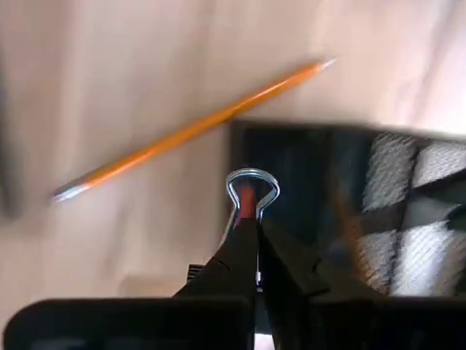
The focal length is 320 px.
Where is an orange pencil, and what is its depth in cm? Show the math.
Location: (191, 130)
Opposite edges: (55, 198), (331, 60)
Apparent span = sqrt((331 - 55)**2 + (198 - 60)**2) = 309 px
Real span ~ 18.1 cm
Depth = focal length * real span / apparent span = 320 * 18.1 / 309 = 18.7 cm
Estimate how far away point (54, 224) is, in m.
0.180
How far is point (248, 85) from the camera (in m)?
0.185
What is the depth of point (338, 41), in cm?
19.1
